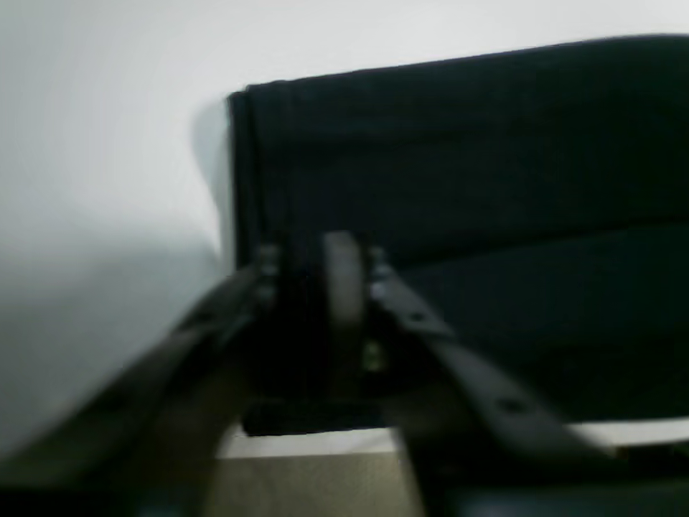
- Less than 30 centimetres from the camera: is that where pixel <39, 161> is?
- Yes
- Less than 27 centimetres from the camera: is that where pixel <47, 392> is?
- Yes
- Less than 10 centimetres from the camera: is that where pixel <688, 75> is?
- No
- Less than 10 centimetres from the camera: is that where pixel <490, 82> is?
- No
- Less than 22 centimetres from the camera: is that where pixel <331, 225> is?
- Yes
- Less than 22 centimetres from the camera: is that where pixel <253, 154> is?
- Yes
